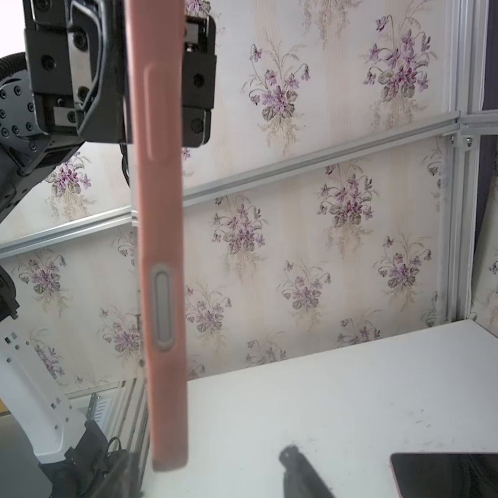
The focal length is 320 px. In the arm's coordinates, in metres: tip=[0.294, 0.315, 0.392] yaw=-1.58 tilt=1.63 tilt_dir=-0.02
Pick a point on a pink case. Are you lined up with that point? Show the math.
Pink case: at (151, 92)
Spot straight below the gripper: (206, 469)
Offset right in the picture: about 0.010 m (measured parallel to the ground, though from here the point appears left of the landing spot)
Offset up in the picture: about 0.011 m
Picture right, in the arm's axes = (cos(yaw), sin(yaw)) = (cos(-1.58), sin(-1.58)) = (-0.009, -1.000)
Picture up, in the arm's axes = (-sin(yaw), cos(yaw)) = (1.000, -0.009)
Move = offset right * picture right + offset up * picture up = 0.010 * (-0.009, -1.000) + 0.011 * (1.000, -0.009) = (0.011, -0.010) m
New position = tip + move = (0.294, 0.315) + (0.011, -0.010) = (0.305, 0.305) m
Length of the move = sqrt(0.011^2 + (-0.010)^2) = 0.015 m
Lined up (within 0.02 m)? 0.015 < 0.02, so yes
